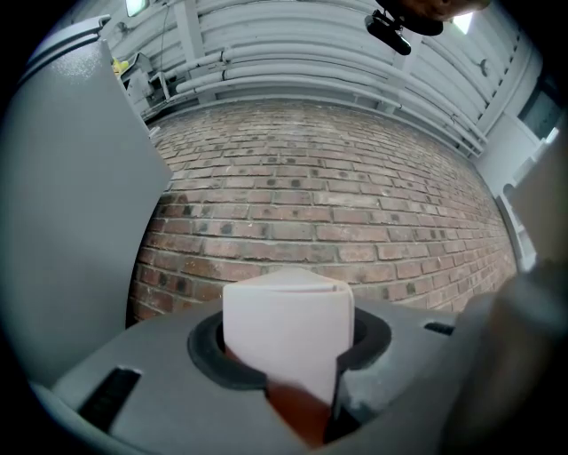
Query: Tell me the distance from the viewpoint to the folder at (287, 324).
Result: It's about 69 millimetres away.
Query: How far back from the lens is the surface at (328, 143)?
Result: Depth: 552 millimetres.
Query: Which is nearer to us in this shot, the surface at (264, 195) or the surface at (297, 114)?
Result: The nearer one is the surface at (264, 195).
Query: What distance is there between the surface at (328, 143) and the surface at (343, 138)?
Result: About 116 millimetres.
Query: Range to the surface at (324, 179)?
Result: Close to 447 millimetres.
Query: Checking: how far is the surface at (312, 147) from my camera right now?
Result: Roughly 533 millimetres from the viewpoint.
